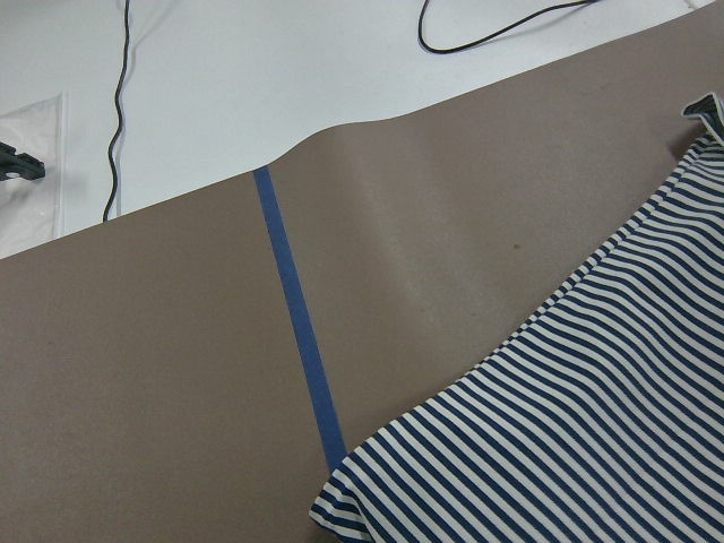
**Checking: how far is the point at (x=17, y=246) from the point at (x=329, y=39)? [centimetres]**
~36.9 centimetres

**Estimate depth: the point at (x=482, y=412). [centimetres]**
It's 22.7 centimetres away.

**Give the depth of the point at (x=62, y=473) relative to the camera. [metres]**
0.264 metres.

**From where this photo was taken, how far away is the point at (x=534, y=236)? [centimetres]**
Roughly 28.0 centimetres from the viewpoint.

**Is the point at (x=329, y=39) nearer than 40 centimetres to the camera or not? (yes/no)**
No

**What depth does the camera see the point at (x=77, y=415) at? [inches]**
The depth is 10.9 inches.

